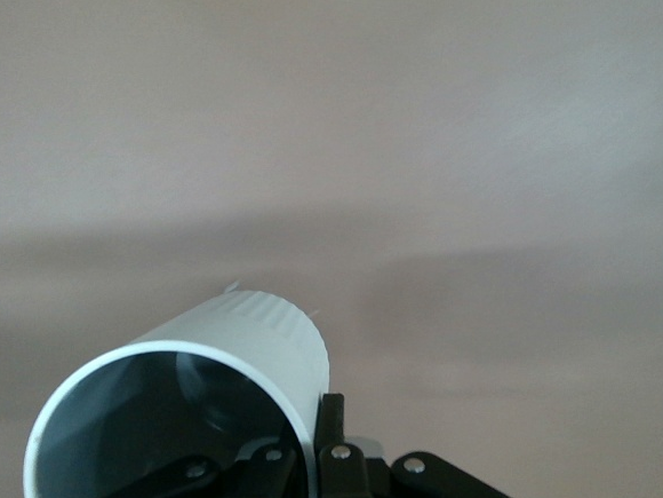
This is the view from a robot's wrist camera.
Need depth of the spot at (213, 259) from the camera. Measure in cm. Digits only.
33.5

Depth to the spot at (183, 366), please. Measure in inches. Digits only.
8.0

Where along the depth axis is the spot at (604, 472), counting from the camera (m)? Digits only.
0.319

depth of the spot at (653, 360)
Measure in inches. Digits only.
11.9

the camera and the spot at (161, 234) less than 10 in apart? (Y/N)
N

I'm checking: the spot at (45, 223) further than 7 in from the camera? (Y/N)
Y

